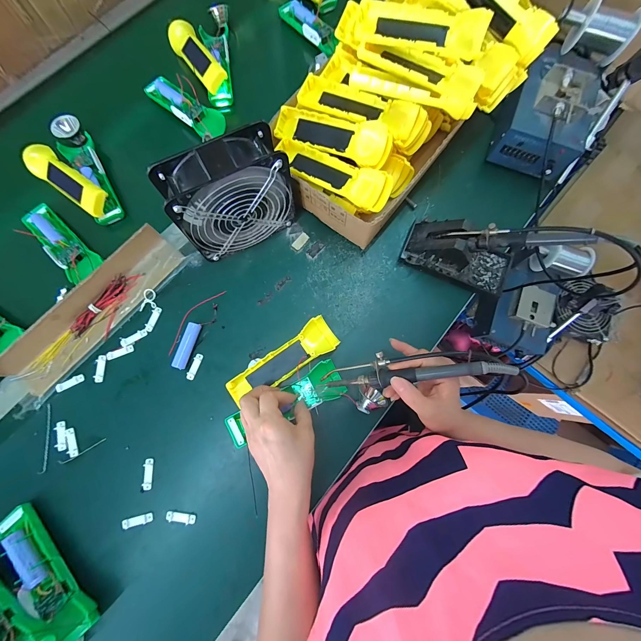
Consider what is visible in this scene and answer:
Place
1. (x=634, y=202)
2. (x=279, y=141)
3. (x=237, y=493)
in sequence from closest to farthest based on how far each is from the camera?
(x=237, y=493)
(x=279, y=141)
(x=634, y=202)

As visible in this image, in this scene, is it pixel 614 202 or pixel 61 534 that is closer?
pixel 61 534

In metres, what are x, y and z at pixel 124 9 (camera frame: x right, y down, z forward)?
(-0.404, -0.643, 0.581)

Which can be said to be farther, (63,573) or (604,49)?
(604,49)

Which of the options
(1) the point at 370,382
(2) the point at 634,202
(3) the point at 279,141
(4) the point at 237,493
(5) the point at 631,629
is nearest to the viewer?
(5) the point at 631,629

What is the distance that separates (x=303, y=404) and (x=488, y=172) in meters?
0.491

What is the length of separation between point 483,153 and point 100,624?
2.872ft

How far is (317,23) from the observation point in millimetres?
528

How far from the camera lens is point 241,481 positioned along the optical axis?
14.89 inches

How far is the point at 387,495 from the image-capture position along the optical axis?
25.3cm

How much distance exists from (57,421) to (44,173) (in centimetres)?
39.3

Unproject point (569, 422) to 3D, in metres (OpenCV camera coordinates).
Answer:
(0.856, 0.350, 0.968)

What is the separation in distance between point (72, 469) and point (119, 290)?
0.819 feet

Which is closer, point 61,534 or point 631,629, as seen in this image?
point 631,629

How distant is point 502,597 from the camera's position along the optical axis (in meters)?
0.172

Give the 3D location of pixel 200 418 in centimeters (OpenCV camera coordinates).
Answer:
(-16.9, 13.8, 39.5)

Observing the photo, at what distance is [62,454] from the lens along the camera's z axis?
14.80 inches

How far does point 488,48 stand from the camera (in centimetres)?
36.7

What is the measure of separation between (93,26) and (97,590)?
969mm

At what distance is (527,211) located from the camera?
47.0cm

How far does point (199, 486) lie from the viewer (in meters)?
0.379

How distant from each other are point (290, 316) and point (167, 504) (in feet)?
0.980

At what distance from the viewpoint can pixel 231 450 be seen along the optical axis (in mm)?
388
